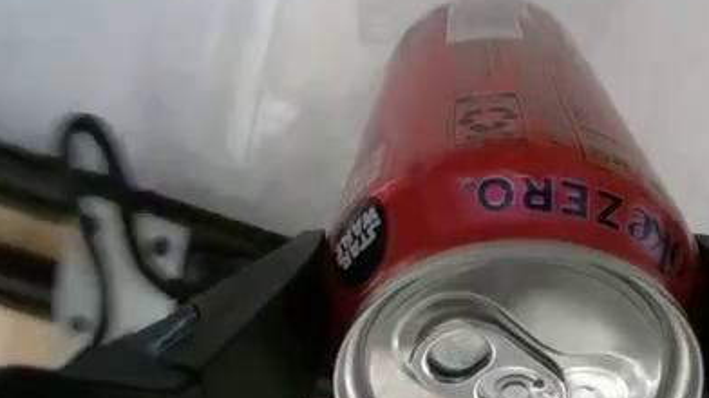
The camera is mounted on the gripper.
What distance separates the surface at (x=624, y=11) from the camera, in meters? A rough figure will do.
About 0.21 meters from the camera.
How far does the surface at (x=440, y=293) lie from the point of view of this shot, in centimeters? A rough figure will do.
About 8 centimeters.
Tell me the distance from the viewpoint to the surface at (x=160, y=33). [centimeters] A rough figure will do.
I'd estimate 25 centimeters.
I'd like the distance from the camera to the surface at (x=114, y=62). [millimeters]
Its depth is about 258 millimeters.
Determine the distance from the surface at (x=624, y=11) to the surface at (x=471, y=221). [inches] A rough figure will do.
Roughly 7 inches.
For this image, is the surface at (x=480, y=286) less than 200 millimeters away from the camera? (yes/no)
yes
